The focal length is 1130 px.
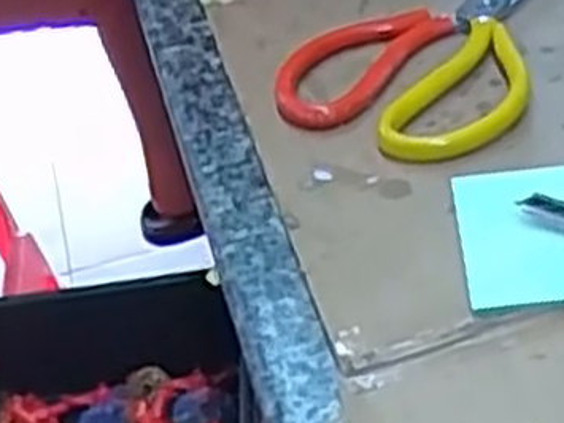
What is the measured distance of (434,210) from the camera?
429 mm

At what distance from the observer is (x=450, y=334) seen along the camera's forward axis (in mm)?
377

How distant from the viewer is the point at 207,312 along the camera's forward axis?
0.689 m

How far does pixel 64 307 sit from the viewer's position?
2.263ft

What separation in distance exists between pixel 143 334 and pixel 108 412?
0.164 ft

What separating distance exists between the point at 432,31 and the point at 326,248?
154mm

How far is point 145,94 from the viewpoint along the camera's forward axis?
132.2 cm

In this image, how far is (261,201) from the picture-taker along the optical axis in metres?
0.465

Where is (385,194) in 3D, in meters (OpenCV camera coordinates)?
(0.041, -0.007, 0.449)

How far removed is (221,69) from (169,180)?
0.935 metres

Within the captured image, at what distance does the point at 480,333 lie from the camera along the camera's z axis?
0.377 m

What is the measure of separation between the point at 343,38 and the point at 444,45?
0.048 meters

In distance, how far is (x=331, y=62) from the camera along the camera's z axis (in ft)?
1.752

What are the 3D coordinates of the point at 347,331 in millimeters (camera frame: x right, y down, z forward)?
(22, 41, 387)

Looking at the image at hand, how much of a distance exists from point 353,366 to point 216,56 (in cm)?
23.6

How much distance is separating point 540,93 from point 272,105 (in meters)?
0.119

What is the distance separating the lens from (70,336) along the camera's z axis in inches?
27.50

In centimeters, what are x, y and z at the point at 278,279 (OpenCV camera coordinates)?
(-0.1, 2.5, 42.7)
